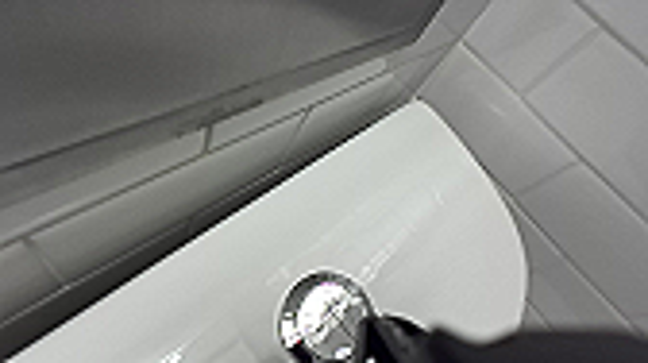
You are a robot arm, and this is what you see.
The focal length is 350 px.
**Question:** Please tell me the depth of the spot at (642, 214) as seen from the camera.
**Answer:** It's 35.1 cm away.

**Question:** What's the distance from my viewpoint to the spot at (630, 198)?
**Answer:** Approximately 35.5 cm.

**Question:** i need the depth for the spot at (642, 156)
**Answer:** It's roughly 33.9 cm from the lens.

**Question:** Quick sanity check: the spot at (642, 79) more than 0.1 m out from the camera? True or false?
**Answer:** True.

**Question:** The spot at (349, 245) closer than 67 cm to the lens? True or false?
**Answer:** True.

